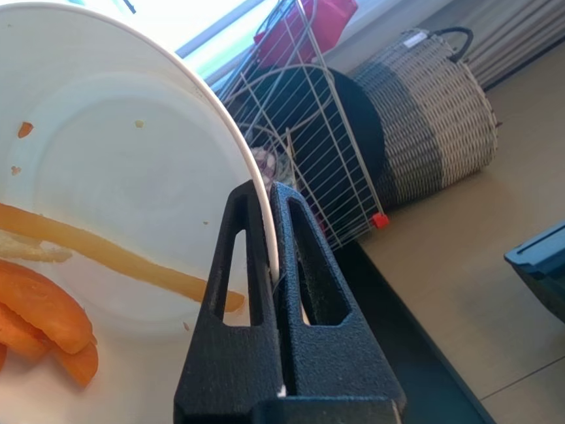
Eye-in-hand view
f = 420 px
i need the depth for the white dish at (54, 168)
In millimeters, please. No need to be exact.
144
Report the point-to-point distance between the point at (541, 30) and the white dish at (54, 168). In millimeters, please. No need to be exact.
1413
what's the real distance the point at (264, 125) to the point at (460, 187)
In millimeters, please. No need to be exact.
521
Range to the point at (361, 257) (millimeters)? No need to be exact.
1112
which of the point at (264, 125) and the point at (503, 128) does the camera see from farther away
point at (503, 128)
Distance between the point at (503, 128) and the point at (264, 100) please
In millimeters, please. No need to be exact.
657
What distance is the point at (156, 52) from the camera at (millimeters)? No need to be exact.
102
